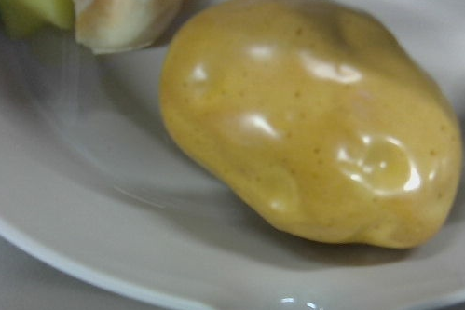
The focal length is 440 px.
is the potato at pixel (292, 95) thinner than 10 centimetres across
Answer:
Yes
